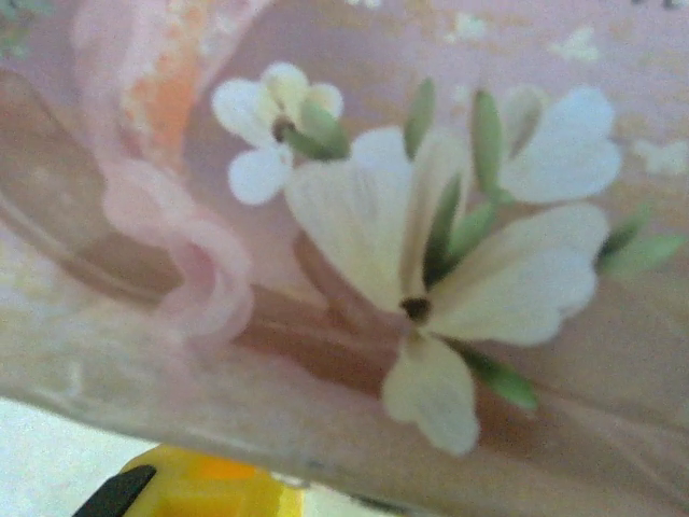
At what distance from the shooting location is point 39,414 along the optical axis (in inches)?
4.81

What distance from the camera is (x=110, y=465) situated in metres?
0.120

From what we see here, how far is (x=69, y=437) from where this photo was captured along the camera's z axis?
0.121m

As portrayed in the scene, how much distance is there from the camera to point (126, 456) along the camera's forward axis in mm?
120
